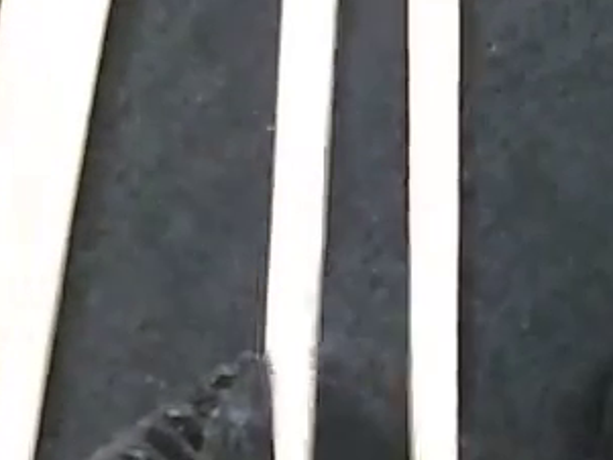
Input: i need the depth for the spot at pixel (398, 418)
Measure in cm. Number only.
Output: 12.4
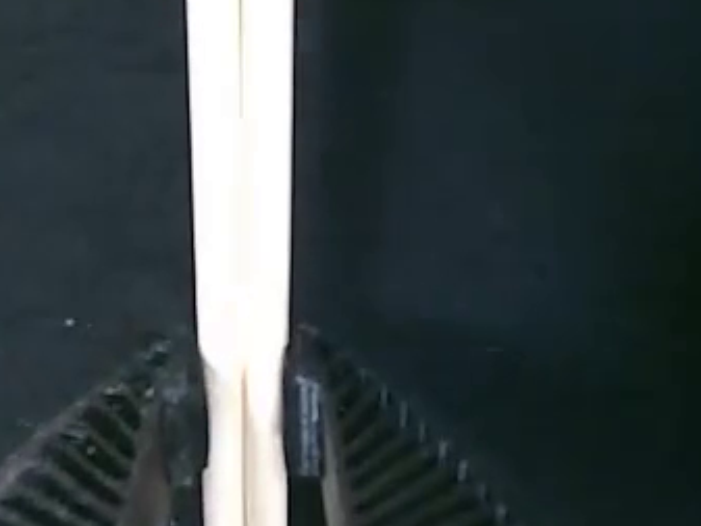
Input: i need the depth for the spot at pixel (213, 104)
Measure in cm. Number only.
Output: 14.3
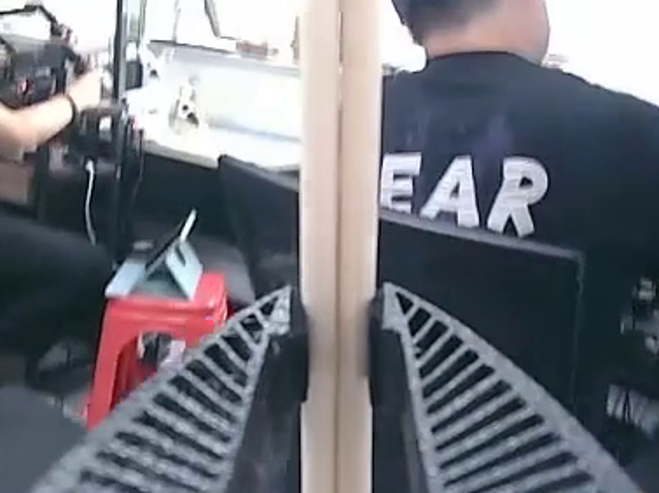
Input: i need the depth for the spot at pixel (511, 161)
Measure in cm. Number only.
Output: 78.6
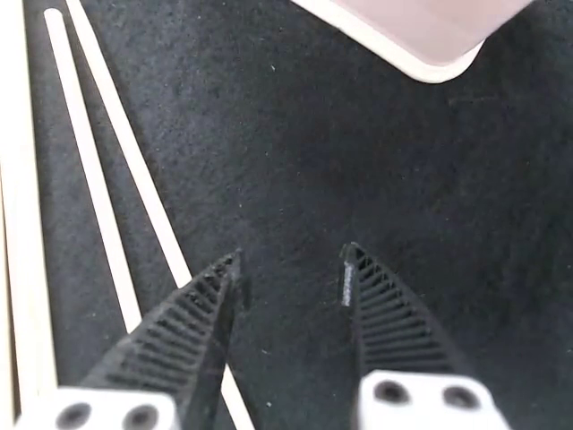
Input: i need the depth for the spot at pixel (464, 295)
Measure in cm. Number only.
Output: 16.1
